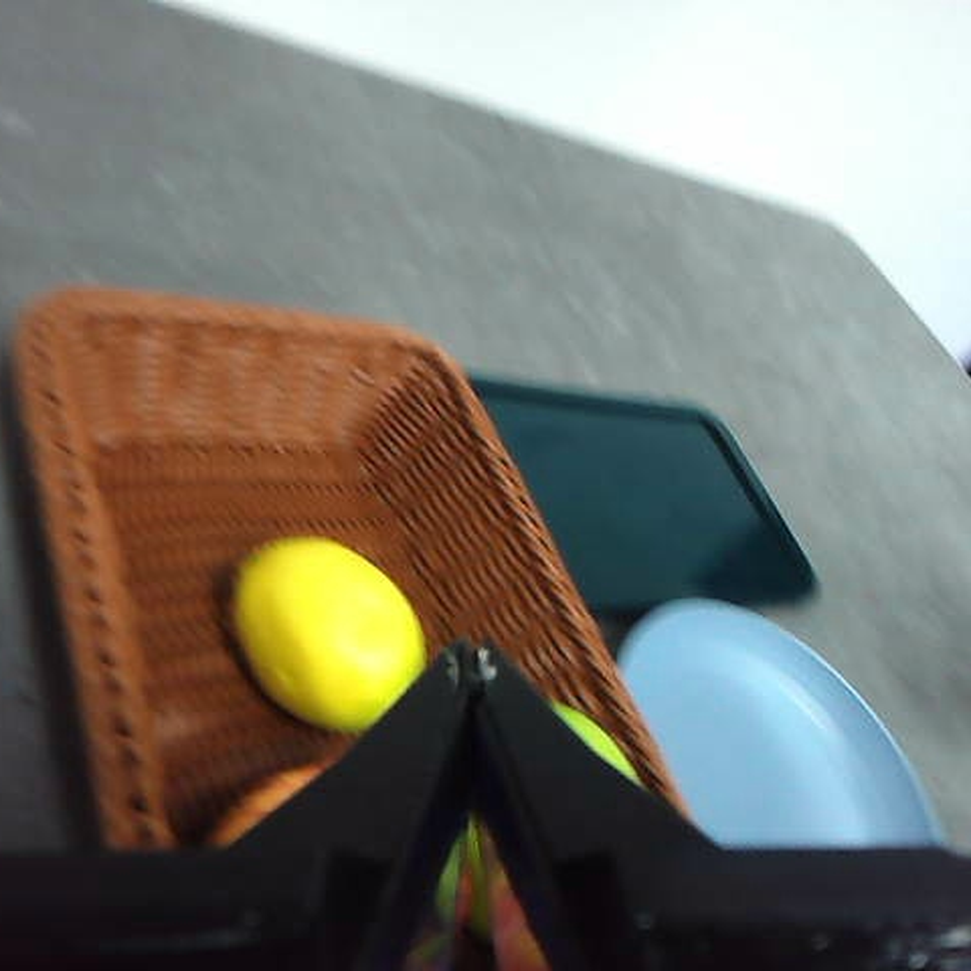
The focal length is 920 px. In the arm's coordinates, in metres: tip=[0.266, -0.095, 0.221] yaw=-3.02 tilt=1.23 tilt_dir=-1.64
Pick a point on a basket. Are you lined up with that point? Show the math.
Basket: at (174, 466)
Going straight down, the gripper lands: below the image
Error right in the image ~ -0.042 m
Error up in the image ~ 0.218 m
Image right, in the arm's axes = (cos(yaw), sin(yaw)) = (cos(-3.02), sin(-3.02)) = (-0.993, -0.121)
Image up, in the arm's axes = (-sin(yaw), cos(yaw)) = (0.121, -0.993)
Move = error right * image right + error up * image up = -0.042 * (-0.993, -0.121) + 0.218 * (0.121, -0.993) = (0.068, -0.211) m
Goal = tip + move = (0.266, -0.095) + (0.068, -0.211) = (0.334, -0.306) m
Length of the move = sqrt(0.068**2 + (-0.211)**2) = 0.222 m
Lined up (within 0.02 m)? 0.222 >= 0.02, so no
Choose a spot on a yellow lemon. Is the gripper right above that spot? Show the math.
Yellow lemon: at (328, 634)
Going straight down, the gripper lands: below the image
Error right in the image ~ 0.021 m
Error up in the image ~ 0.121 m
Image right, in the arm's axes = (cos(yaw), sin(yaw)) = (cos(-3.02), sin(-3.02)) = (-0.993, -0.121)
Image up, in the arm's axes = (-sin(yaw), cos(yaw)) = (0.121, -0.993)
Move = error right * image right + error up * image up = 0.021 * (-0.993, -0.121) + 0.121 * (0.121, -0.993) = (-0.006, -0.123) m
Goal = tip + move = (0.266, -0.095) + (-0.006, -0.123) = (0.260, -0.218) m
Length of the move = sqrt((-0.006)**2 + (-0.123)**2) = 0.123 m
Lined up (within 0.02 m)? 0.123 >= 0.02, so no
